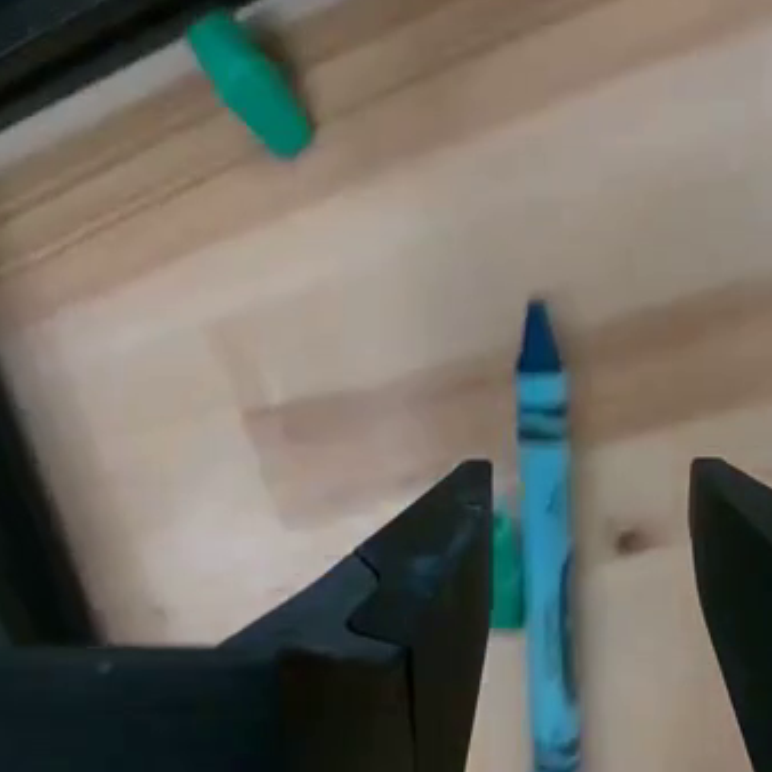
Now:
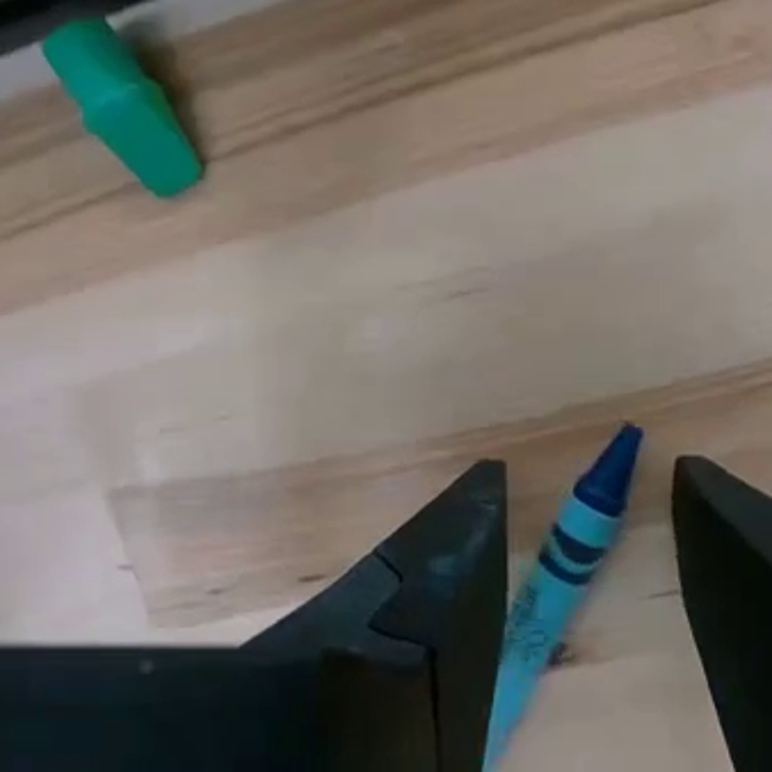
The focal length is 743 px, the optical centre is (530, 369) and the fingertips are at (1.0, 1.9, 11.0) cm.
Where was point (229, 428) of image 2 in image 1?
[338, 351]
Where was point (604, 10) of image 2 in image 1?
out of view
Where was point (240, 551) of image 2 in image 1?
[354, 457]
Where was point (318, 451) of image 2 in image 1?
[412, 365]
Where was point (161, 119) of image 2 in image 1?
[276, 93]
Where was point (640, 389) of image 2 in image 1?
[696, 293]
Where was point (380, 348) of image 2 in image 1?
[462, 275]
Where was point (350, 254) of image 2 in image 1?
[436, 196]
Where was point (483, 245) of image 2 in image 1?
[548, 180]
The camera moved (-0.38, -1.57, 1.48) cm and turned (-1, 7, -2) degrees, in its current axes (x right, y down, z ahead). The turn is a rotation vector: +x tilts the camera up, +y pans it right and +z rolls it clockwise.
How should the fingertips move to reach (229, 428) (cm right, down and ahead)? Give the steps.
Same point in image 1: (338, 351)
Lens distortion: small
Corrected for the turn = (338, 351) rotated by (1, -7, 2) degrees = (238, 328)
Parallax in y = 328 - 428 = -100 px
Pixels from centre = 328 - 369 = -41 px
Depth = (focal length * move down - pixels from centre * move ahead) / parallax = (743 * (-1.57) - (-41) * 1.48) / (-100) = (-1166.51 - (-60.68)) / (-100) = -1105.83 / (-100) = 11.1 cm
Right of the camera = (x - centre x) * depth / focal length = (229 - 530) * 11.1 / 743 = -4.5 cm
Down from the camera = (y - centre y) * depth / focal length = (428 - 369) * 11.1 / 743 = 0.9 cm
Offset = (right, down, depth) - fingertips = (-4.5, 0.9, 11.1) - (1.0, 1.9, 11.0) = (-5.5, -1.0, 0.1) cm
Between the fingers? no
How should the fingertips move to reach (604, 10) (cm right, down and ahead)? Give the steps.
Same point in image 1: out of view, so can't triangulate
Depth by eye ≈ 9.5 cm
Right of the camera = (x - centre x) * depth / focal length = (604 - 530) * 9.5 / 743 = 0.9 cm
Down from the camera = (y - centre y) * depth / focal length = (10 - 369) * 9.5 / 743 = -4.6 cm
Offset = (right, down, depth) - fingertips = (0.9, -4.6, 9.5) - (1.0, 1.9, 11.0) = (-0.1, -6.5, -1.5) cm
Between the fingers? no
